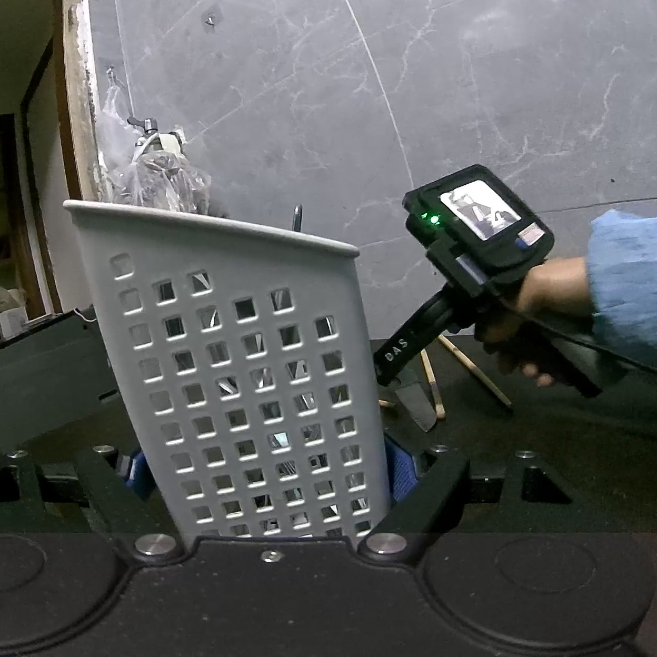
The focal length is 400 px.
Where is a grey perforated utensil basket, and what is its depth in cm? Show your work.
Location: (235, 372)
Endpoints: (118, 385), (370, 350)
Size in pixels = √((370 - 118)² + (385 - 350)²) = 254 px
Actual size ≈ 6.3 cm
Distance from the camera = focal length · actual size / size in pixels = 400 · 6.3 / 254 = 9.9 cm
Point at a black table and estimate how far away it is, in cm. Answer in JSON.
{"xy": [572, 447], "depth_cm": 18.6}
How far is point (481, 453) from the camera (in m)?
0.218
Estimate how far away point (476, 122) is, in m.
0.387
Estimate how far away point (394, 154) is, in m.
0.474
